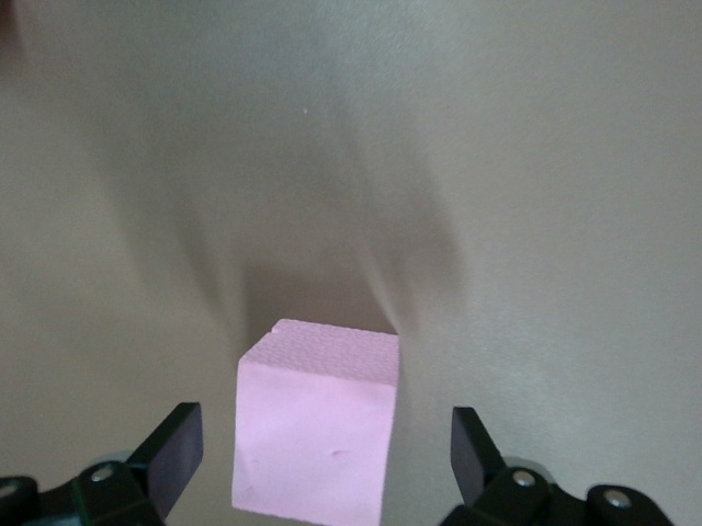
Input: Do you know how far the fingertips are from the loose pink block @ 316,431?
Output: Estimated at 0.010 meters.
